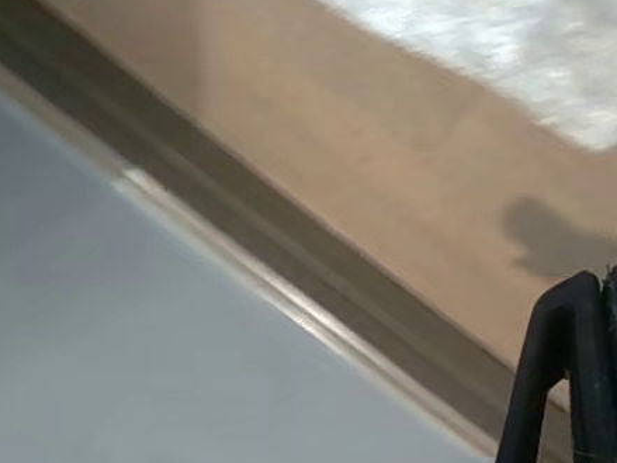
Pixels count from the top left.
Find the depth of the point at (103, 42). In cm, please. Close to 72.2 centimeters.
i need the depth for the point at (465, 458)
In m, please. The camera is 0.712 meters from the point at (465, 458).
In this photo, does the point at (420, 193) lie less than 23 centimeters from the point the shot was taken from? No.
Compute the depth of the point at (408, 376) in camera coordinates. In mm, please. Looks like 709 millimeters.
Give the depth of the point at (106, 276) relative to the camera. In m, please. It's 0.719 meters away.
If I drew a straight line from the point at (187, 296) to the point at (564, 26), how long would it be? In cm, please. Roughly 48.8 centimeters in a straight line.
